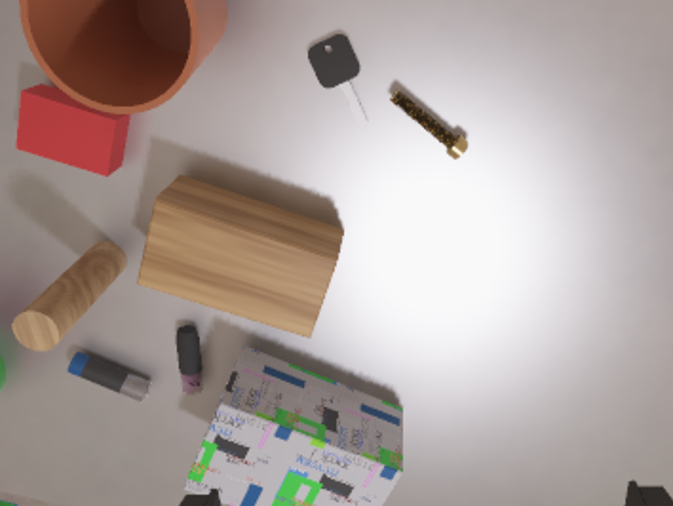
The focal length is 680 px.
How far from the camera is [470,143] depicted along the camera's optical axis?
374 mm

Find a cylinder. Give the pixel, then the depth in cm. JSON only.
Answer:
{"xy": [69, 297], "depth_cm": 35.8}

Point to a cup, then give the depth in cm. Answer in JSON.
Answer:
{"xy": [118, 18], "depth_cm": 34.3}

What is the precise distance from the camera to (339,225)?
1.315 ft

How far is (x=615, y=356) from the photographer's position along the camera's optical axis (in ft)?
1.372

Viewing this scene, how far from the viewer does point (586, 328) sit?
41.2 cm

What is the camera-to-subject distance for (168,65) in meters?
0.344

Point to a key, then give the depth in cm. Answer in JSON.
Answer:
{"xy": [339, 71], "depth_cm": 36.3}

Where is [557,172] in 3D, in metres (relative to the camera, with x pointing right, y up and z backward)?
(0.126, 0.045, -0.376)

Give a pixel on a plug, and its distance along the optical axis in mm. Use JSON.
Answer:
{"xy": [189, 358], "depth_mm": 432}

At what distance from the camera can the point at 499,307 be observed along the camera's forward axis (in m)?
0.412

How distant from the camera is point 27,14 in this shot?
0.912ft

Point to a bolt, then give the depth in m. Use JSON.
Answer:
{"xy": [430, 126], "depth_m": 0.364}

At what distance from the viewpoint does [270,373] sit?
0.423 m

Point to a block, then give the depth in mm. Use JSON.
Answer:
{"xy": [240, 255], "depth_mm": 365}
